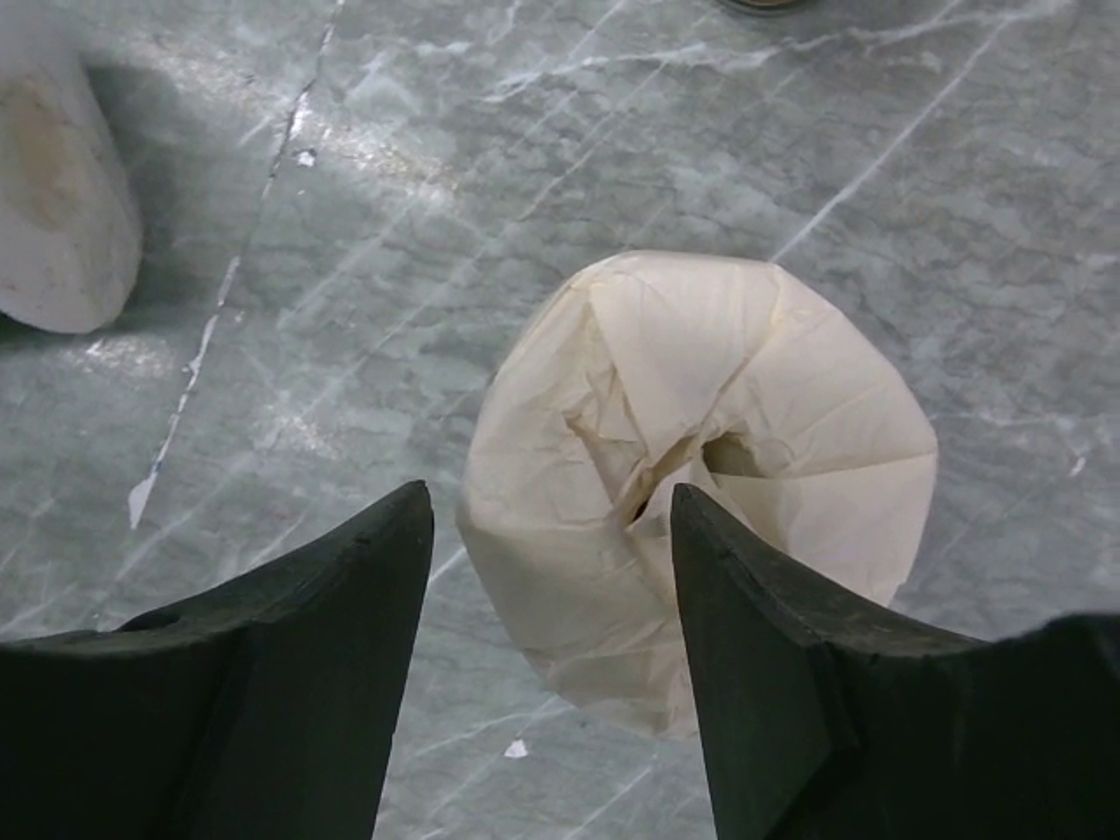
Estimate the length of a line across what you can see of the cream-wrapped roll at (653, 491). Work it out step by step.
True span ≈ 10.3 cm
Opposite edges: (493, 603), (869, 343)
Span in pixels = √((869 - 493)² + (603 - 343)²) = 457 px
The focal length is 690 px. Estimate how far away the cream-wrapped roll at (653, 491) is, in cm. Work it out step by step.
Distance from the camera = focal length × true span / span in pixels = 690 × 10.3 / 457 = 15.6 cm
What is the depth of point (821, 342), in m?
0.15
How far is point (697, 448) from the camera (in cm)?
15.7
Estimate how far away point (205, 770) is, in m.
0.06
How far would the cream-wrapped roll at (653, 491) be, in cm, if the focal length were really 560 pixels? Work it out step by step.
Distance from the camera = focal length × true span / span in pixels = 560 × 10.3 / 457 = 12.6 cm
